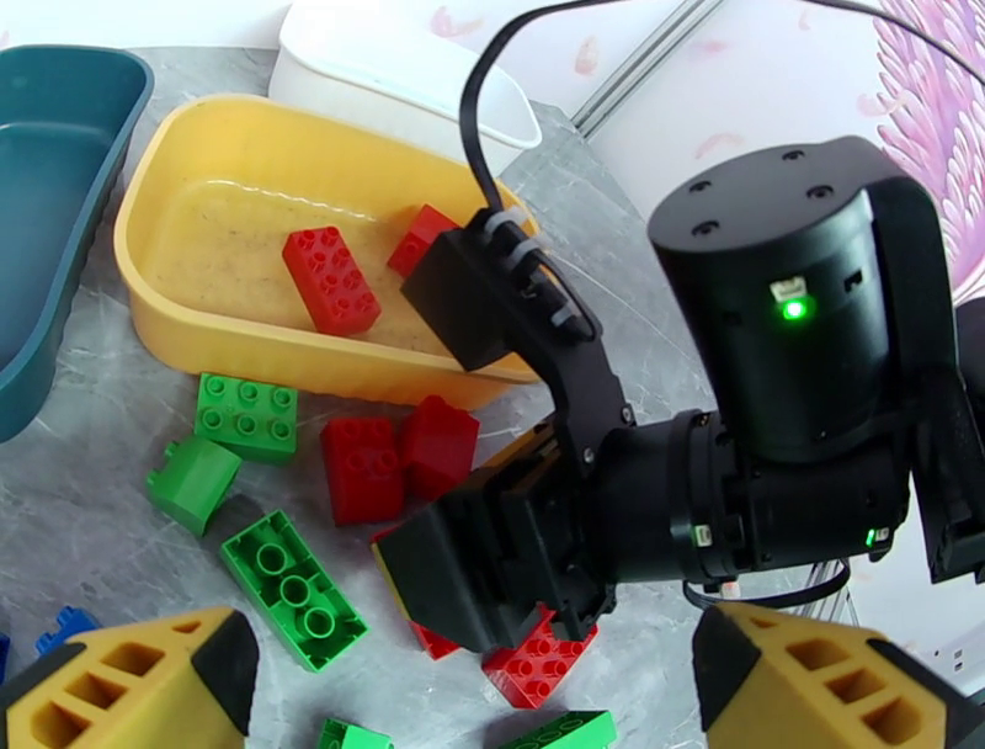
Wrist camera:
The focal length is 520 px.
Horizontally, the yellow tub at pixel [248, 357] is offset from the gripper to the left.
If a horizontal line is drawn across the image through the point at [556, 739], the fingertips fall above it.
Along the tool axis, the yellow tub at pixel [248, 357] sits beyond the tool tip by 13.1 centimetres.
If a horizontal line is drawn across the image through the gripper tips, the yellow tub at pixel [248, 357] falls above it.
